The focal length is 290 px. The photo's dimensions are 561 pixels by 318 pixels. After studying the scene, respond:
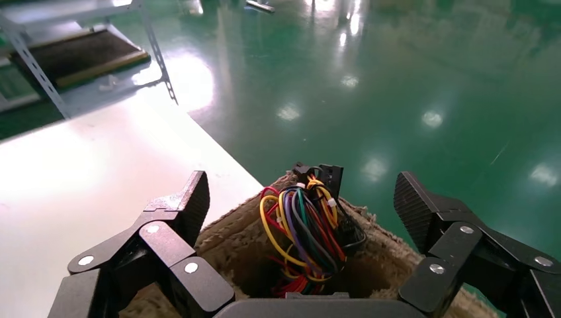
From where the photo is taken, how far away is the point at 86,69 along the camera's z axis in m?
1.372

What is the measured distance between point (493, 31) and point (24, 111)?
13.044 feet

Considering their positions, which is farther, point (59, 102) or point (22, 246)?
point (59, 102)

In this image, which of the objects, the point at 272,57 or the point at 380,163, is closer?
the point at 380,163

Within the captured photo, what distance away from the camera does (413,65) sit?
2355mm

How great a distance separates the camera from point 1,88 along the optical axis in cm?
201.7

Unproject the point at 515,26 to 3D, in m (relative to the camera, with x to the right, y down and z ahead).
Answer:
(2.354, -1.381, 2.899)

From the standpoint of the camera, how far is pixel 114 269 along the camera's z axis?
90 mm

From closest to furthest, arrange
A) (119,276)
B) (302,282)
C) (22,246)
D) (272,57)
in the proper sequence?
(119,276), (302,282), (22,246), (272,57)

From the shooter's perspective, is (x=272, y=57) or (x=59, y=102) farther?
(x=272, y=57)

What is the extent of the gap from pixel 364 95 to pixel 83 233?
6.259ft

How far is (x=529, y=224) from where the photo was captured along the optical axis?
4.214 feet

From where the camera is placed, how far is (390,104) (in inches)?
77.74

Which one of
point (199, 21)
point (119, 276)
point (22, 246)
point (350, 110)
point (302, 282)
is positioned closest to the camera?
point (119, 276)

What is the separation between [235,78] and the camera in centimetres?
227.3

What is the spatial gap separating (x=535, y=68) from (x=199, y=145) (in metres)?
2.841

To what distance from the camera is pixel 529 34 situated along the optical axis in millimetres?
2738

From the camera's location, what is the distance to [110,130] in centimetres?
69.9

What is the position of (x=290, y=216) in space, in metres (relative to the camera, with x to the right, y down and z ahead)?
(0.004, 0.029, 0.155)

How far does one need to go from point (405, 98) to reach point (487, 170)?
29.13 inches

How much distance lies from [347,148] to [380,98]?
1.969ft

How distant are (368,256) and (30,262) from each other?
0.545m

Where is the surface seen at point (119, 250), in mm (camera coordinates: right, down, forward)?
(-53, 29, 94)
